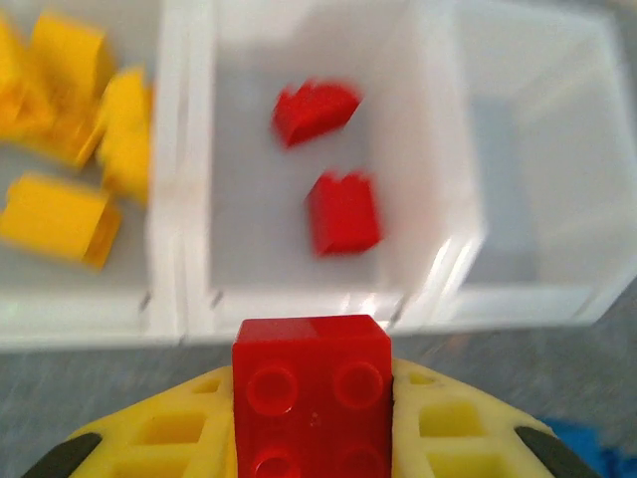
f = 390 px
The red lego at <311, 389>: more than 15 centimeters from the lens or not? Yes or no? No
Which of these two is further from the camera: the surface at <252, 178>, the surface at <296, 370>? The surface at <252, 178>
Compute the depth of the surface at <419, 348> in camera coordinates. 24.0 centimeters
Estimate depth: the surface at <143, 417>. 6.7 centimeters
